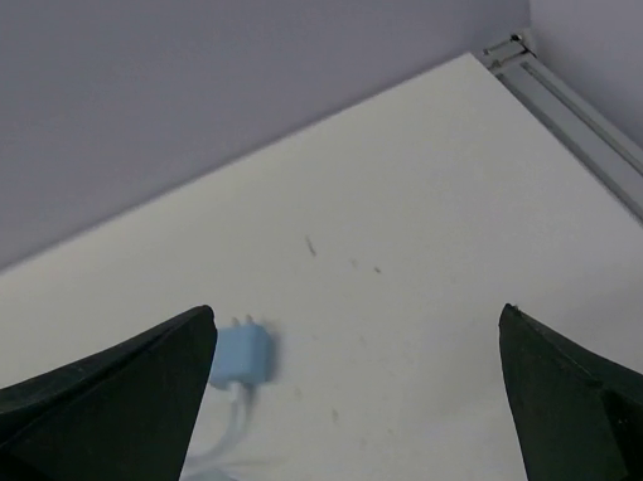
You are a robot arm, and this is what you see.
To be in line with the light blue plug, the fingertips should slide 9.3 cm left.
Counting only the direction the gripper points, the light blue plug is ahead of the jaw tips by 10.2 cm.
